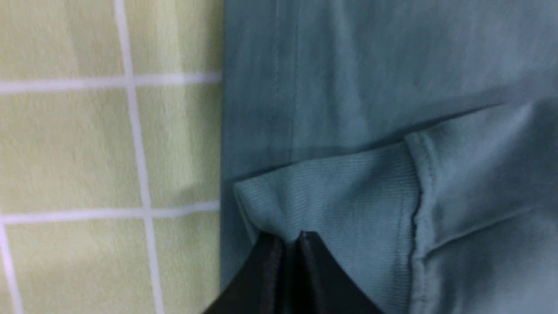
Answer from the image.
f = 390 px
What's the straight distance from the surface at column 217, row 293 over to the surface at column 195, row 39? -> Approximately 8.4 cm
How far does the camera sit from the surface at column 391, row 148? -> Approximately 12.3 cm
Depth estimate for the surface at column 195, row 39, please. -> Approximately 11.6 cm
Say the depth of the surface at column 161, row 99. -> Approximately 11.9 cm
Please report the distance between the lens and the surface at column 45, row 275. -> Approximately 13.0 cm
